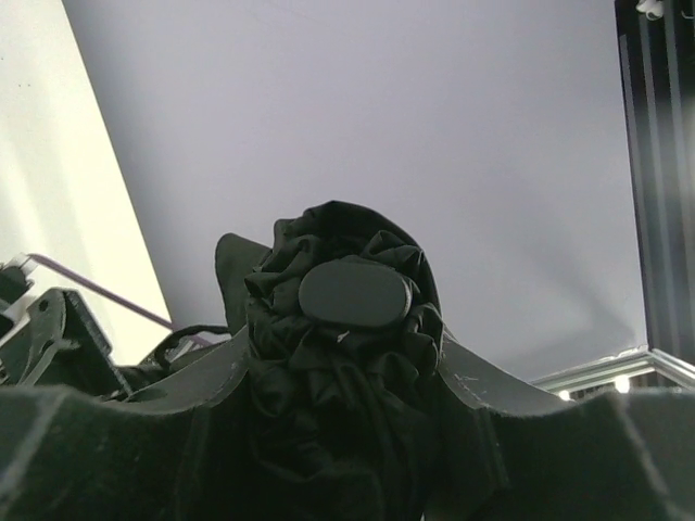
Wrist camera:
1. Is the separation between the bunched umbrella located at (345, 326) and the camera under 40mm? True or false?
False.
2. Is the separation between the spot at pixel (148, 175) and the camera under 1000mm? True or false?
True.
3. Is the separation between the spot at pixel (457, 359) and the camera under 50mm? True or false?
False.
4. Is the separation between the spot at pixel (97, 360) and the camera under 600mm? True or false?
True.
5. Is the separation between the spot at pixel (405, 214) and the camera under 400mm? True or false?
False.
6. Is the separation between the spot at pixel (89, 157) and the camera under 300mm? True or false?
False.
